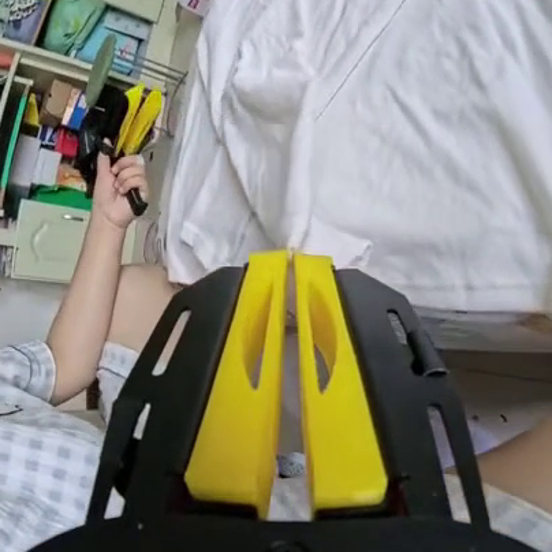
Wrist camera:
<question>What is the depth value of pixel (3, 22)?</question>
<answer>Pixel (3, 22) sits about 180.4 centimetres away.</answer>
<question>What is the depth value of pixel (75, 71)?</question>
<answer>Pixel (75, 71) sits about 214.2 centimetres away.</answer>
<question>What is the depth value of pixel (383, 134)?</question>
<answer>Pixel (383, 134) sits about 31.0 centimetres away.</answer>
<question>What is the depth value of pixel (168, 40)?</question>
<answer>Pixel (168, 40) sits about 249.5 centimetres away.</answer>
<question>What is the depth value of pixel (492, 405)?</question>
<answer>Pixel (492, 405) sits about 75.5 centimetres away.</answer>
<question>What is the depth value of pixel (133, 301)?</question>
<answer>Pixel (133, 301) sits about 67.2 centimetres away.</answer>
